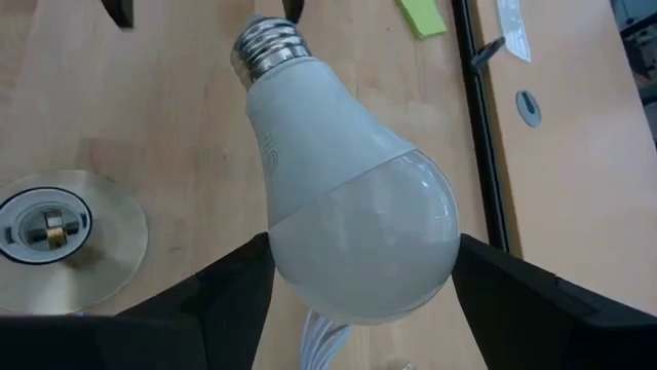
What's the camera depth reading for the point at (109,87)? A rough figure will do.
273mm
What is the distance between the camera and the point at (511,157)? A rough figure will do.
548mm
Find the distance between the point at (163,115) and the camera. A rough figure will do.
290mm
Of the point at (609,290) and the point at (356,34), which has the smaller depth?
The point at (356,34)
